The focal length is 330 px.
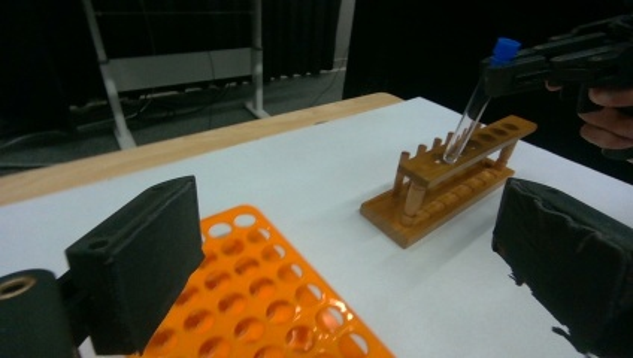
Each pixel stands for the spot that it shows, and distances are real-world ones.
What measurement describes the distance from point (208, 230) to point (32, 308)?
0.721ft

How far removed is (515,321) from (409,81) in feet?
4.009

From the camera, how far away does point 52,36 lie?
162.0 centimetres

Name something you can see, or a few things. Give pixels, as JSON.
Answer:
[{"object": "wooden rack", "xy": [448, 179]}]

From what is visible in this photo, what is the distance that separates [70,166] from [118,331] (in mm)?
462

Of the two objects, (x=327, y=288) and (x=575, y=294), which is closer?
(x=575, y=294)

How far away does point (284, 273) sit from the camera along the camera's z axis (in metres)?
0.238

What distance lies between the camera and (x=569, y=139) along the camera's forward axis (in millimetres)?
828

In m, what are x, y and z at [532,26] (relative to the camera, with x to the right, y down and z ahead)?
(0.615, -0.439, 0.918)

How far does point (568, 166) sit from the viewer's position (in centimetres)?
50.6

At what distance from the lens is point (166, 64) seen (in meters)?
1.604

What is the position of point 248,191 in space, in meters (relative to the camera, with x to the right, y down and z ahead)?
(-0.081, 0.014, 0.386)

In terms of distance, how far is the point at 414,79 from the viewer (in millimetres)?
1328

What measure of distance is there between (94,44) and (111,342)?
169.2cm

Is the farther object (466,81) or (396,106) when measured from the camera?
(466,81)

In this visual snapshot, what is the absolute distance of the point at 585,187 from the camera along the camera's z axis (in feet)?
1.512

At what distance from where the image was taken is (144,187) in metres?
0.375

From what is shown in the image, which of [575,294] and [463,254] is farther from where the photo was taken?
[463,254]
